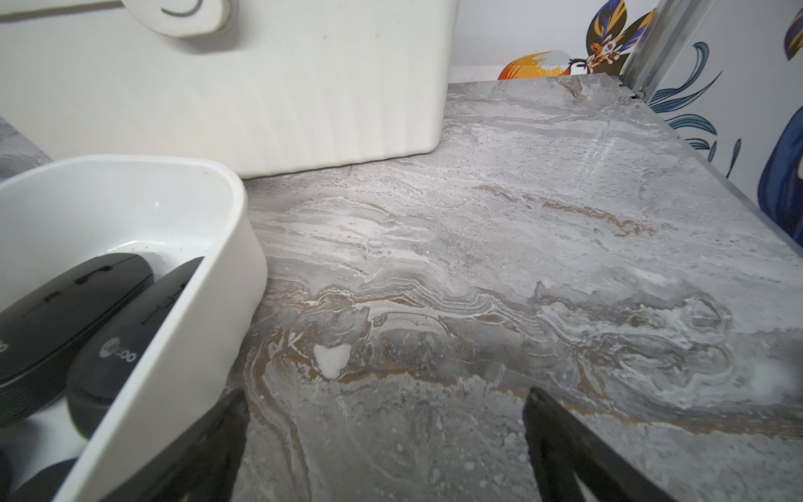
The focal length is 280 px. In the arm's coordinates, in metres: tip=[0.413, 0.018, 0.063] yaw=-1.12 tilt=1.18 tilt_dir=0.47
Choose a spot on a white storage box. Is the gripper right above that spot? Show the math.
White storage box: at (316, 84)
Where the gripper would land: (394, 434)
Error right in the picture ≈ -0.052 m
Error up in the picture ≈ 0.183 m
Picture right, in the arm's axes = (cos(yaw), sin(yaw)) = (cos(-1.12), sin(-1.12)) = (0.436, -0.900)
Picture up, in the arm's axes = (-sin(yaw), cos(yaw)) = (0.900, 0.436)
Move = error right · picture right + error up · picture up = -0.052 · (0.436, -0.900) + 0.183 · (0.900, 0.436) = (0.142, 0.127) m
New position = tip + move = (0.413, 0.018) + (0.142, 0.127) = (0.555, 0.145) m
Length of the move = √(0.142² + 0.127²) = 0.191 m
Lined up (within 0.02 m)? 0.191 ≥ 0.02, so no
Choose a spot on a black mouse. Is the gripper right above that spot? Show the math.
Black mouse: at (107, 359)
Where the gripper would land: (394, 434)
Error right in the picture ≈ -0.125 m
Error up in the picture ≈ 0.021 m
Picture right, in the arm's axes = (cos(yaw), sin(yaw)) = (cos(-1.12), sin(-1.12)) = (0.436, -0.900)
Picture up, in the arm's axes = (-sin(yaw), cos(yaw)) = (0.900, 0.436)
Move = error right · picture right + error up · picture up = -0.125 · (0.436, -0.900) + 0.021 · (0.900, 0.436) = (-0.036, 0.122) m
New position = tip + move = (0.413, 0.018) + (-0.036, 0.122) = (0.377, 0.140) m
Length of the move = √((-0.036)² + 0.122²) = 0.127 m
Lined up (within 0.02 m)? 0.127 ≥ 0.02, so no
